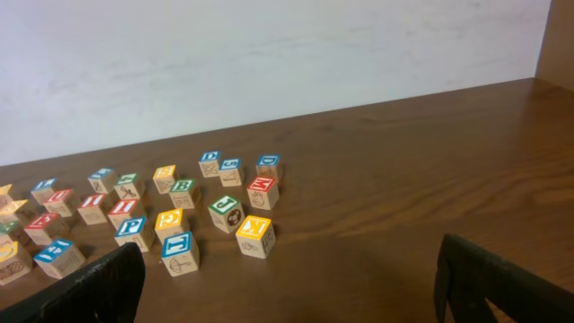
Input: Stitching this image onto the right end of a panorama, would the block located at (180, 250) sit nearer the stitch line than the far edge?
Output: yes
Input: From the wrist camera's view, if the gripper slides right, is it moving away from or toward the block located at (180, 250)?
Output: away from
